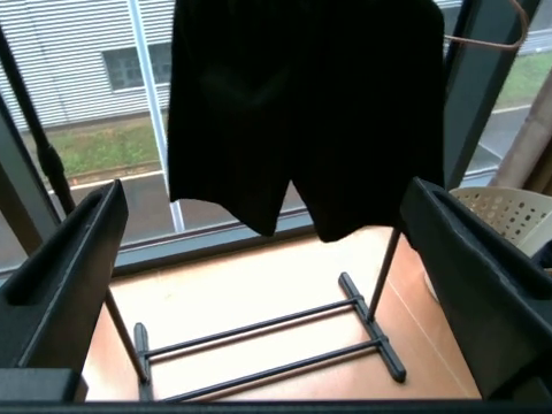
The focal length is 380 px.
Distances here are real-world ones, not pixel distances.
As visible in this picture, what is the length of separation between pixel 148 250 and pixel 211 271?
277mm

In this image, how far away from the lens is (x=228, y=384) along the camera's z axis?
1.149 m

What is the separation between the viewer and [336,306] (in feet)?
4.507

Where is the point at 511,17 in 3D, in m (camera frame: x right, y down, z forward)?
(0.719, -0.584, 1.215)

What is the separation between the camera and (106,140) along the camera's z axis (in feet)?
3.928

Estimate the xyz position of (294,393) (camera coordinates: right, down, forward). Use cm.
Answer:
(5.5, 57.0, 114.4)

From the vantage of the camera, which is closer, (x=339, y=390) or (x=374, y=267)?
(x=339, y=390)

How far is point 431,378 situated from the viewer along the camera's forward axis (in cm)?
120.9

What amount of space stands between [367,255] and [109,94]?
1.163 metres

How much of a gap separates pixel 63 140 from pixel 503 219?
1.538 metres

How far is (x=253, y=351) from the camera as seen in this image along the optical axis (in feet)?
4.139

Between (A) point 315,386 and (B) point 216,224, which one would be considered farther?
(B) point 216,224

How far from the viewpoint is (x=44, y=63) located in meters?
0.988

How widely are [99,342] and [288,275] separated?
0.743 meters

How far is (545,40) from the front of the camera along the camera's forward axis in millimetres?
1225

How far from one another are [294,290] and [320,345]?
0.800ft

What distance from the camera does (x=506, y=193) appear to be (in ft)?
4.499

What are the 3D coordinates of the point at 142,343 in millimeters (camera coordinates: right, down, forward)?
(-450, 457, 1209)

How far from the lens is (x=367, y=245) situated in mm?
1655

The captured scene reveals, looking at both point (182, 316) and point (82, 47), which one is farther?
point (182, 316)

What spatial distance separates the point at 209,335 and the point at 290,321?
0.292m
